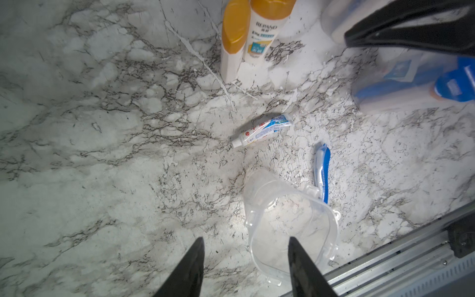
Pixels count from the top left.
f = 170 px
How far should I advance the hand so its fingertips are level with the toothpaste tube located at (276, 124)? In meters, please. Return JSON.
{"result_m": 0.183}
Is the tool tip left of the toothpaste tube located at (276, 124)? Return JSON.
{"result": true}
